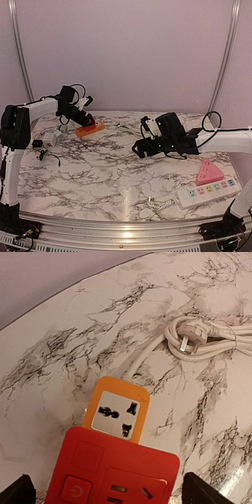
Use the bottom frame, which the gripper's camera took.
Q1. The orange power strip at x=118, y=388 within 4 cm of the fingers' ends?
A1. No.

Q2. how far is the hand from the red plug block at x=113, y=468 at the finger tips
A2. 0.020 m.

